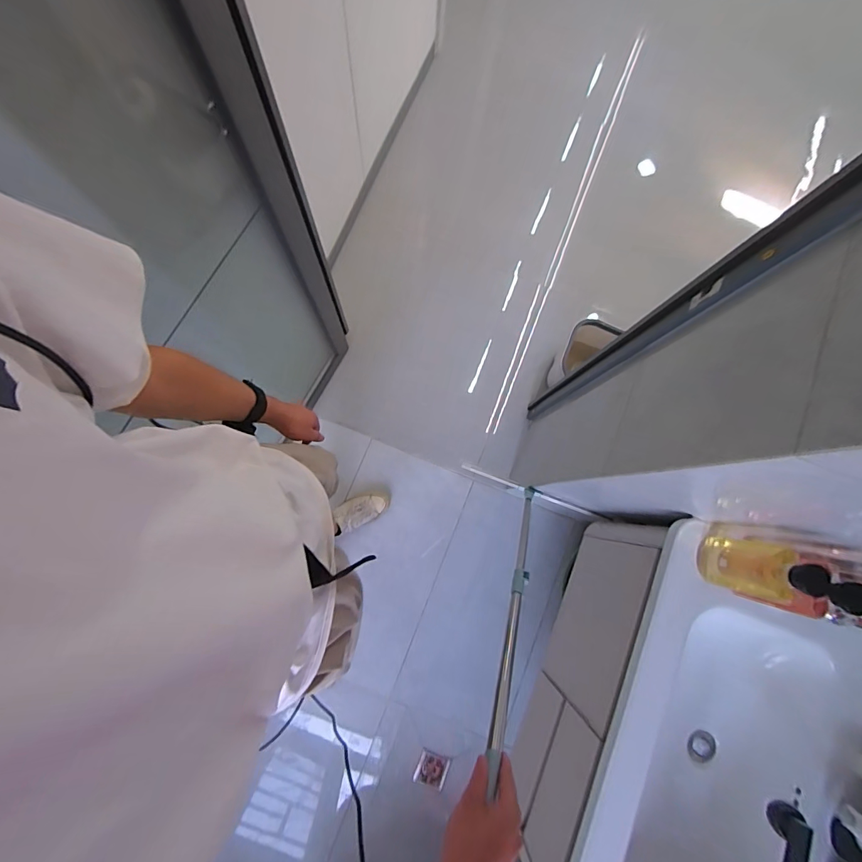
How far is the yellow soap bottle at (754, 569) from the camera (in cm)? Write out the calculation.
Endpoints: (696, 565), (826, 588)
True size: about 21.7 cm
Apparent size = sqrt((826 - 696)^2 + (588 - 565)^2) = 132 px
Focal length: about 430 px
Distance from the camera = focal length * true size / apparent size = 430 * 21.7 / 132 = 70.7 cm
